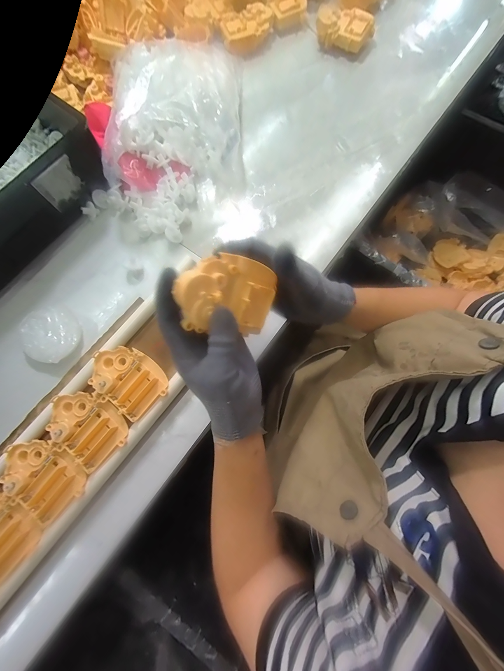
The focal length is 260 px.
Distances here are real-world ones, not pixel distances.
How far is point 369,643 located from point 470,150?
2.820 feet

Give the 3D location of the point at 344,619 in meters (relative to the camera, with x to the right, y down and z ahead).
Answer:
(0.058, 0.180, 0.167)

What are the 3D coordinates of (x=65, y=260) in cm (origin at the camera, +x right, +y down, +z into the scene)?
(-30.5, -12.4, 43.3)

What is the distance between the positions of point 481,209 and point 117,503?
1.006m

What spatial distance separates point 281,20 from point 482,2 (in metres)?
0.404

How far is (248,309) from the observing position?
246 mm

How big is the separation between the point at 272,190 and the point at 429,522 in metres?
0.465

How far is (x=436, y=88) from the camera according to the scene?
48.9cm

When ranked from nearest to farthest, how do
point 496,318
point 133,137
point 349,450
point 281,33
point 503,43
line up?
point 349,450 < point 496,318 < point 133,137 < point 281,33 < point 503,43

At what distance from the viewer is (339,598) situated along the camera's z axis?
0.585 ft

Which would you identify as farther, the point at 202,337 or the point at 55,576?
the point at 55,576

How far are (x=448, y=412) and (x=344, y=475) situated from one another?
0.101 metres

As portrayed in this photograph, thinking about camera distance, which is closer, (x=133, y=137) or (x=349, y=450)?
(x=349, y=450)

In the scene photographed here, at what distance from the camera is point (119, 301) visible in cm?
40.7

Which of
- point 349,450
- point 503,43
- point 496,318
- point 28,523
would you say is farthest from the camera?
point 503,43

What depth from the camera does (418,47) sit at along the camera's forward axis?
0.524m

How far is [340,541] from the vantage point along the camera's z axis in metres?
0.174

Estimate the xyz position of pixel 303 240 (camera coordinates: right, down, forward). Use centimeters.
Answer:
(8.1, -15.1, 42.0)

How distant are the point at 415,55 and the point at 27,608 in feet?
3.534

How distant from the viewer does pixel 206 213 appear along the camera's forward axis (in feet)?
1.447

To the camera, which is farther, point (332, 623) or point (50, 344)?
point (50, 344)

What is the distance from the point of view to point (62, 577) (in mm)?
328

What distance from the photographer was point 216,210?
44.5 cm
